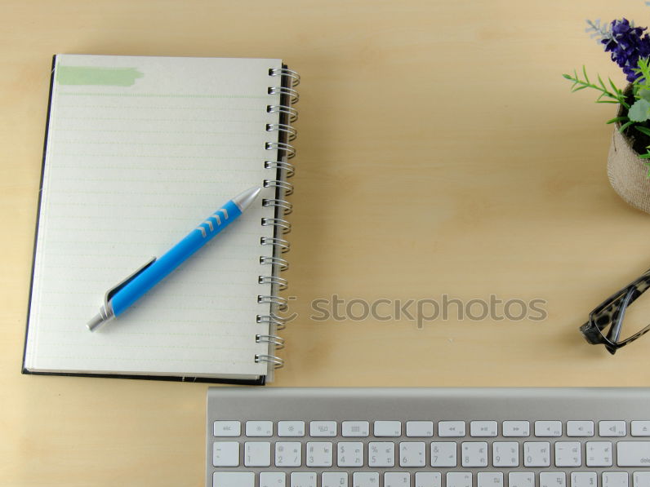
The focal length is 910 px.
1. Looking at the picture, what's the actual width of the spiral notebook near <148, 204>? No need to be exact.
It measures about 159 mm.
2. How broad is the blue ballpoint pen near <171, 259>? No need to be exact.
11 mm
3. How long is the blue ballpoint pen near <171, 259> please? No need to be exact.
It's 138 mm long.
